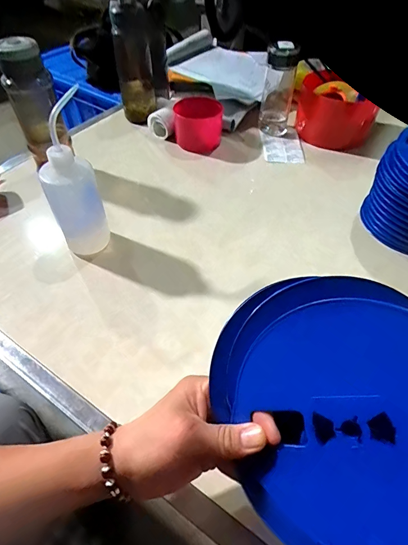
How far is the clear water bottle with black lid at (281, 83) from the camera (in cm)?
74.6
